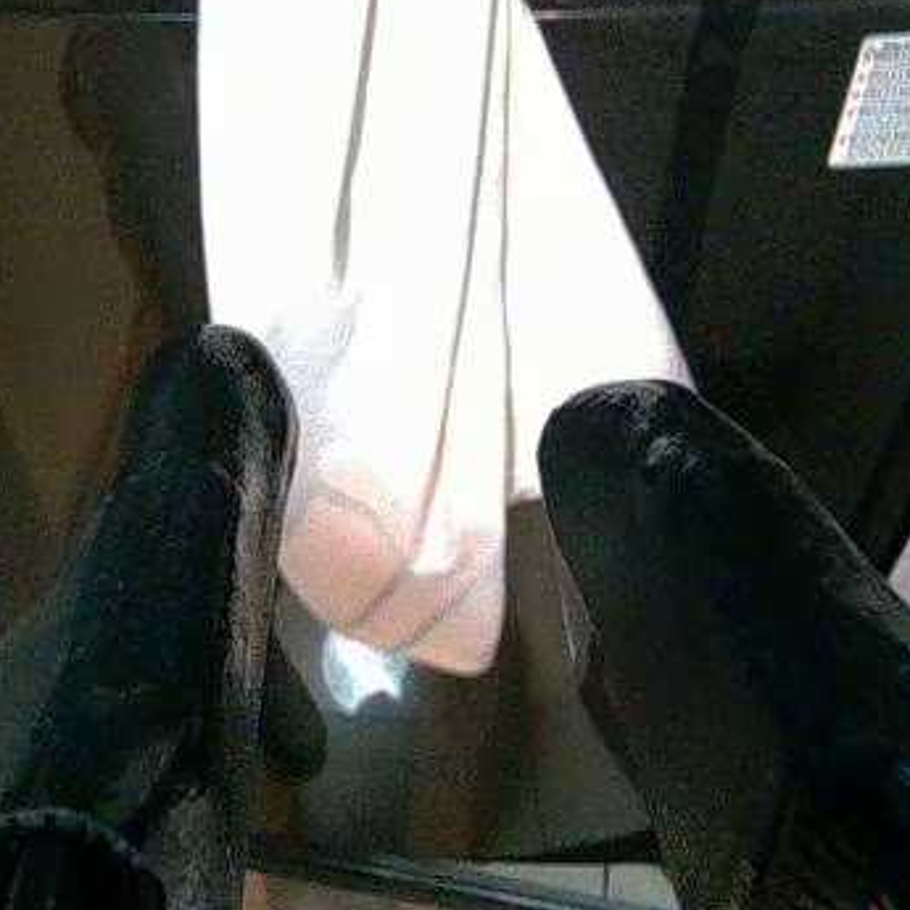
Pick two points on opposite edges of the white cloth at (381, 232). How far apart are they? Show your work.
Real span ≈ 13.9 cm
Edges: (208, 281), (597, 173)
Apparent span = √((597 - 208)² + (281 - 173)²) = 404 px
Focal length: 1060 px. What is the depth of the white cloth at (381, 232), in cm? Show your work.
Depth = focal length · real span / apparent span = 1060 · 13.9 / 404 = 36.5 cm
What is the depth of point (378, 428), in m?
0.405
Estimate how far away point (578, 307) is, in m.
0.376
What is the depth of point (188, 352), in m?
0.095
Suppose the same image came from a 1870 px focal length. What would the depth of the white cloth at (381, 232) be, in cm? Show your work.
Depth = focal length · real span / apparent span = 1870 · 13.9 / 404 = 64.3 cm
